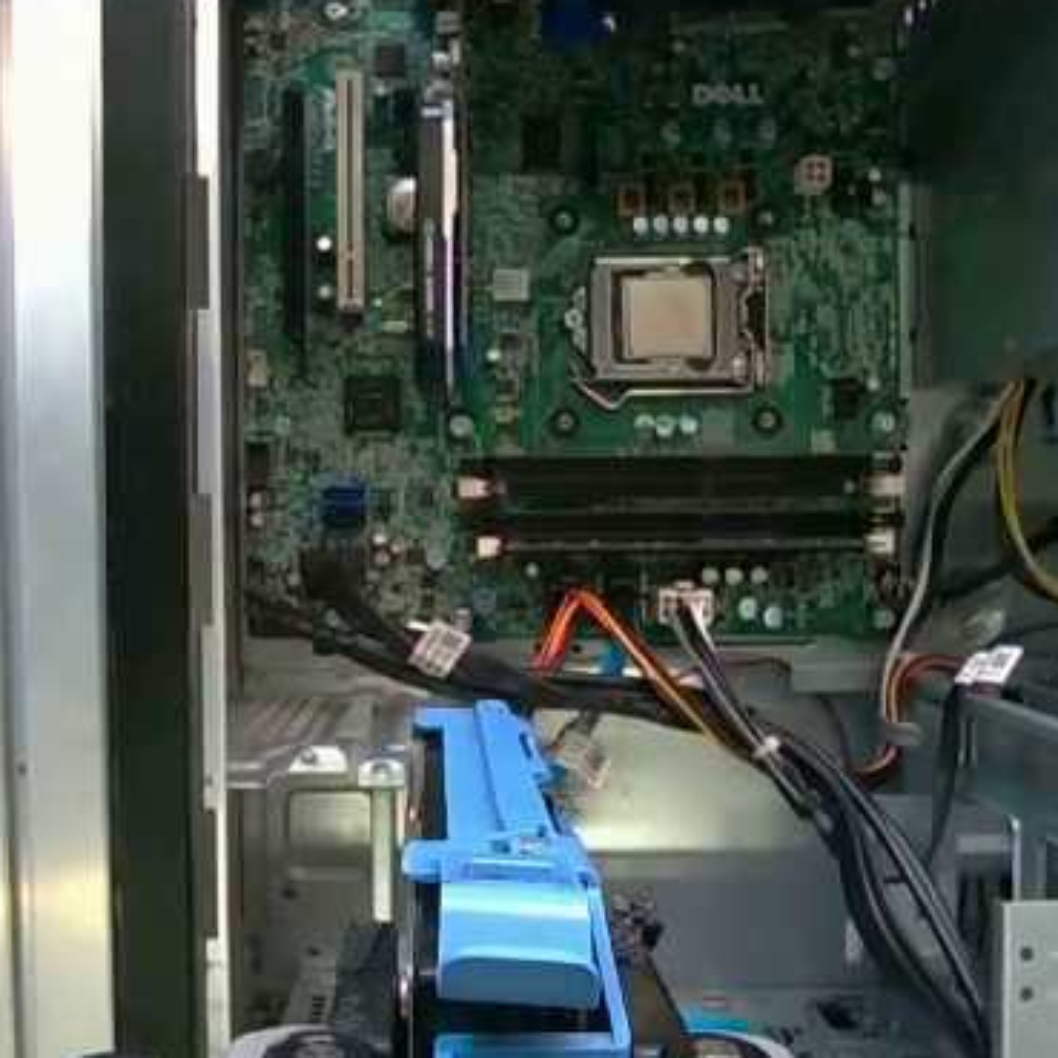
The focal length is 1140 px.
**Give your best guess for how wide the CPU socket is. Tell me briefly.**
Best guess: 2.3 in.

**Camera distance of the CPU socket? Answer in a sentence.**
It's roughly 16.3 in from the lens.

